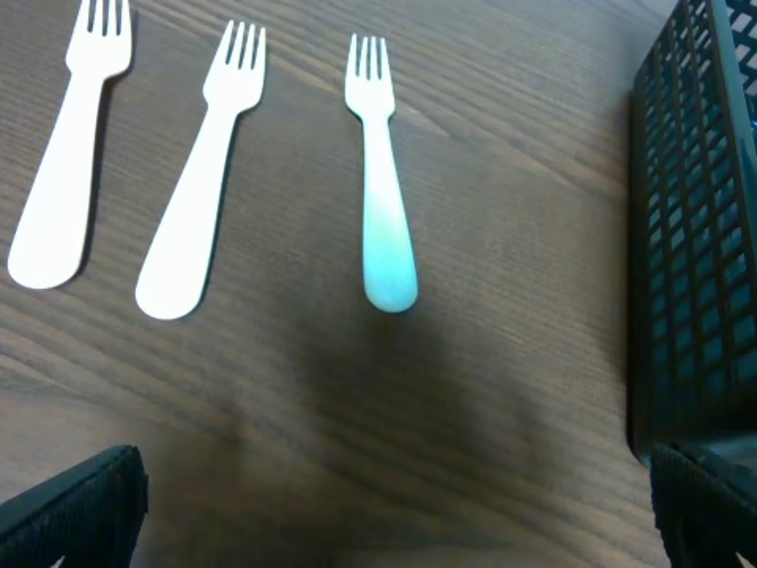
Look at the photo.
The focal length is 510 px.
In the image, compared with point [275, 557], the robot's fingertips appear higher.
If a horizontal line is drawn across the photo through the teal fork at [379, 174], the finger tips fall below it.
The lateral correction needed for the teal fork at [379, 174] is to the left.
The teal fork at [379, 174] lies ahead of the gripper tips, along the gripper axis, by 17.2 centimeters.
